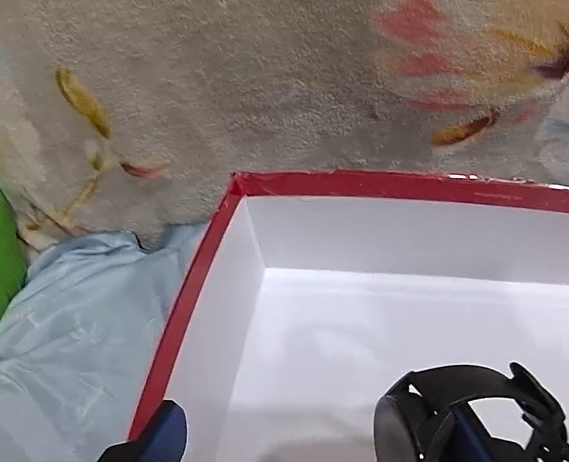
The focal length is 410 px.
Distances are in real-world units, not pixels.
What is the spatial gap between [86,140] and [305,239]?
0.661 ft

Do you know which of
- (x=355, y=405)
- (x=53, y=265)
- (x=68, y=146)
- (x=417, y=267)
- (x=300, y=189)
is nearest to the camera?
(x=355, y=405)

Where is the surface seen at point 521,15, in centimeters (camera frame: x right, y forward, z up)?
(14.6, 20.8, 14.5)

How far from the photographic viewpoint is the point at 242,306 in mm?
268

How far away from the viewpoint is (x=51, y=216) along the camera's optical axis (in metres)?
0.39

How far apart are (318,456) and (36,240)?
380 millimetres

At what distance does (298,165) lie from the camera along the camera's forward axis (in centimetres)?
33.6

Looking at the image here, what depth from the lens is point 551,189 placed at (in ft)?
0.69

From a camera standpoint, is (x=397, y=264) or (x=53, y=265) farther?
(x=53, y=265)

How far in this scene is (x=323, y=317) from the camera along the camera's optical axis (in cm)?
27.7

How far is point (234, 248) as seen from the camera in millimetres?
255

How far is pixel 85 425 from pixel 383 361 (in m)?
0.21

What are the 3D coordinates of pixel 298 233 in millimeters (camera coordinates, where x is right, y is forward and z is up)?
(9, 280, -1)

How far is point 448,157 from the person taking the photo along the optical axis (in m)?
0.31

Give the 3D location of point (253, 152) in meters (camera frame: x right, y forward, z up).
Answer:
(-0.025, 0.325, 0.062)

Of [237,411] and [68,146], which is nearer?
[237,411]

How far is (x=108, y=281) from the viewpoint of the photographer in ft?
1.09

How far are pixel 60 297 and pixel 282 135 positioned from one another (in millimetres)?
245

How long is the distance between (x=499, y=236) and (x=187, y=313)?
0.20 meters

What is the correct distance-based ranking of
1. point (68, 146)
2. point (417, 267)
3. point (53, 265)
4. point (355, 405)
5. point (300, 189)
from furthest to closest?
1. point (53, 265)
2. point (68, 146)
3. point (417, 267)
4. point (300, 189)
5. point (355, 405)

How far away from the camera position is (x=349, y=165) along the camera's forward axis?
33.2cm

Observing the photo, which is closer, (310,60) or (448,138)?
(310,60)

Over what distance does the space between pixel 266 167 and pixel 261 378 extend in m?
0.17
